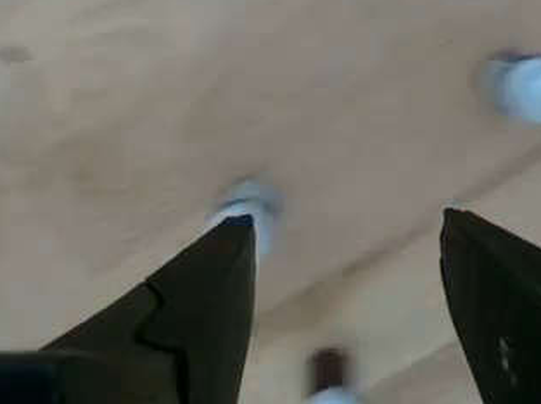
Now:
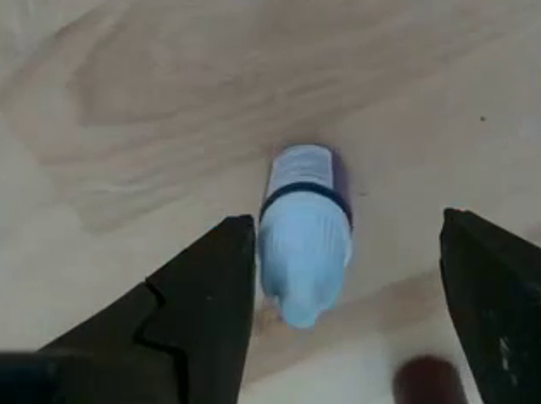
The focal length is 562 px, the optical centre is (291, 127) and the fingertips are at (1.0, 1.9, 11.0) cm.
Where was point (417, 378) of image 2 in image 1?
[315, 367]
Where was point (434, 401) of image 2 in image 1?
[333, 384]
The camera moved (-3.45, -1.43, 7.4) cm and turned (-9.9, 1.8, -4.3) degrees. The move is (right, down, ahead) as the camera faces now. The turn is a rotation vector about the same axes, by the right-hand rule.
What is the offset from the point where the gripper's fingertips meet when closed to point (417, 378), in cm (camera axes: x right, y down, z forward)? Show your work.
In image 1: (315, 367)
Lens distortion: small
Corrected for the turn = (315, 367) rotated by (9.9, -1.8, 4.3) degrees = (283, 259)
Shift in x = 283 − 417 = -134 px
Pixels from centre = 283 − 291 = -8 px
Depth = (focal length × move right − pixels from centre × move ahead) / shift = (562 × (-3.45) − (-8) × 7.4) / (-134) = (-1938.9 − (-59.2)) / (-134) = -1879.7 / (-134) = 14.0 cm
Right of the camera = (x − centre x) × depth / focal length = (417 − 291) × 14.0 / 562 = 3.1 cm
Down from the camera = (y − centre y) × depth / focal length = (378 − 127) × 14.0 / 562 = 6.3 cm
Offset = (right, down, depth) − fingertips = (3.1, 6.3, 14.0) − (1.0, 1.9, 11.0) = (2.1, 4.4, 3.0) cm
Would the fingertips close on that exact spot? no
